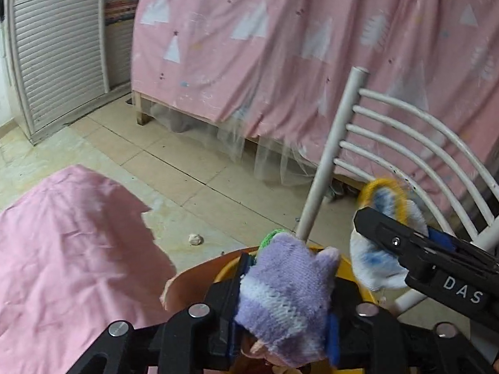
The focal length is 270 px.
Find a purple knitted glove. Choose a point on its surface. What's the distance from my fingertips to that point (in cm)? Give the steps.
Where the fingertips would meet: pixel (282, 264), depth ≈ 13.1 cm
Purple knitted glove: pixel (285, 292), depth ≈ 8.5 cm
Forward = object depth - fingertip depth = 8.5 - 13.1 = -4.6 cm
Right of the fingertips ≈ 0.1 cm
Down from the fingertips ≈ -0.2 cm
Straight-line distance = √(forward² + right² + down²) = √((-4.6)² + 0.1² + (-0.2)²) = 4.6 cm
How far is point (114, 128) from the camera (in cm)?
151.3
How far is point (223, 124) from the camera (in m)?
1.277
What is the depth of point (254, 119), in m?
1.190
